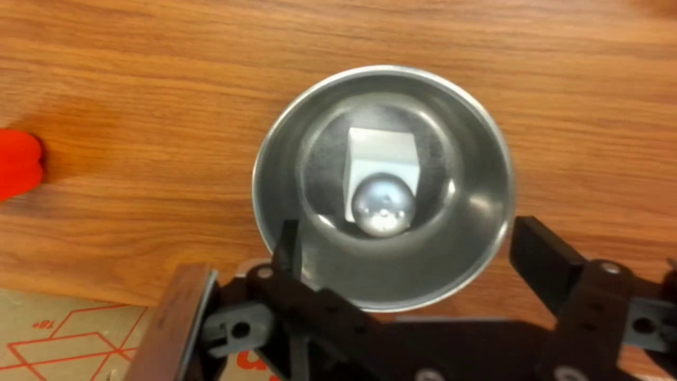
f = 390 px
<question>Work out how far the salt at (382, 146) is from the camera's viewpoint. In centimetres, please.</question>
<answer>19.5 cm</answer>
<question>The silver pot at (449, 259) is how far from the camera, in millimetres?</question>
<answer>202 mm</answer>
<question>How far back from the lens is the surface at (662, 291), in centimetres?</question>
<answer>11.1 cm</answer>
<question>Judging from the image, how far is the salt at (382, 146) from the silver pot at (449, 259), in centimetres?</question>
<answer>6.8 cm</answer>
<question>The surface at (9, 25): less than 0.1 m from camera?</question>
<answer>nope</answer>
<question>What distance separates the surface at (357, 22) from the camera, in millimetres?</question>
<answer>198 mm</answer>
